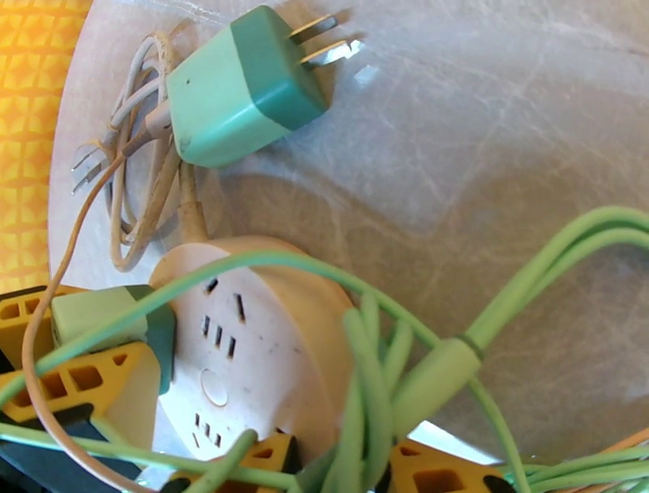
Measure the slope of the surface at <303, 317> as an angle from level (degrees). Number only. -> 88
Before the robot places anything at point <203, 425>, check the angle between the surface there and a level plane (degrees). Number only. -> 4
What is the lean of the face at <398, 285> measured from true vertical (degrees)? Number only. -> 90
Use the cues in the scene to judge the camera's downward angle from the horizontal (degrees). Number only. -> 56
